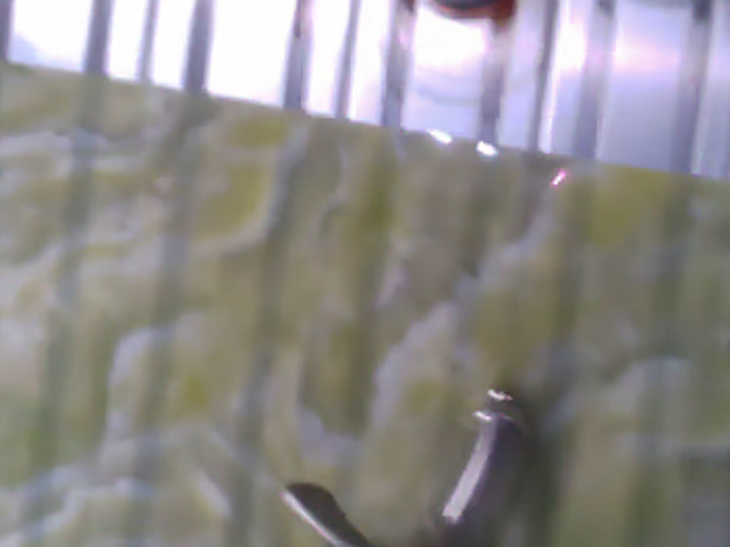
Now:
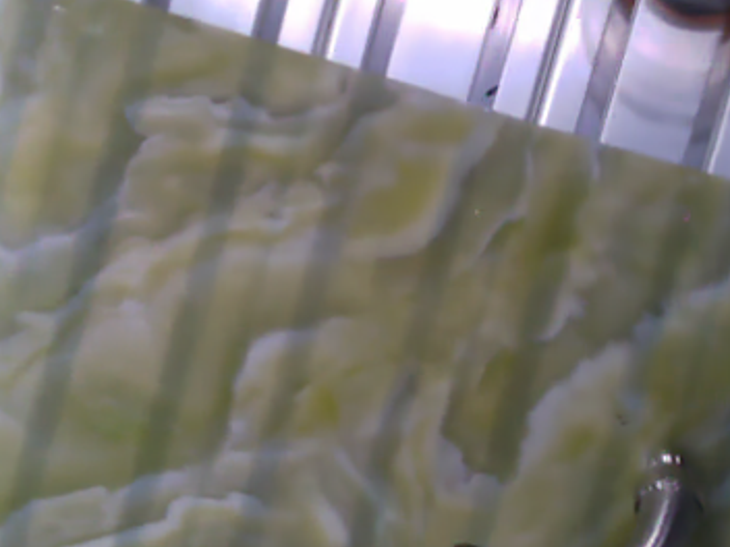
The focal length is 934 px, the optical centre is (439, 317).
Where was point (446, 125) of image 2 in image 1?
[265, 129]
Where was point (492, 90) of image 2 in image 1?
[302, 93]
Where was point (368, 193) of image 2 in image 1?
[204, 199]
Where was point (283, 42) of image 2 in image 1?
[110, 74]
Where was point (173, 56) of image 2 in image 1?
[15, 100]
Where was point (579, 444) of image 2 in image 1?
[420, 395]
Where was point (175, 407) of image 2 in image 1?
[58, 409]
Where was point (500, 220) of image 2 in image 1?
[325, 208]
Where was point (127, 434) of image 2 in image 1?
[18, 438]
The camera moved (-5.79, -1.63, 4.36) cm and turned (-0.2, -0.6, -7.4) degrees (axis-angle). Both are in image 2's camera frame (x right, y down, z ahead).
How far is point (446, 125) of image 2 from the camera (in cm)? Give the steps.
In image 1: (265, 129)
Lens distortion: small
Without the rotation = (265, 129) rotated by (0.2, 0.6, 7.4) degrees = (301, 106)
Disparity in x = 301 - 446 = -145 px
Pixels from centre = 301 - 439 = -138 px
Depth = (focal length · move right - pixels from centre · move ahead) / disparity = (934 · (-5.79) - (-138) · 4.36) / (-145) = (-5407.86 - (-601.68)) / (-145) = -4806.18 / (-145) = 33.1 cm
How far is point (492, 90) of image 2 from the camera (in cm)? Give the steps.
In image 1: (302, 93)
Lens distortion: small
Without the rotation = (302, 93) rotated by (0.2, 0.6, 7.4) degrees = (342, 75)
Disparity in x = 342 - 492 = -150 px
Pixels from centre = 342 - 439 = -97 px
Depth = (focal length · move right - pixels from centre · move ahead) / disparity = (934 · (-5.79) - (-97) · 4.36) / (-150) = (-5407.86 - (-422.92)) / (-150) = -4984.94 / (-150) = 33.2 cm
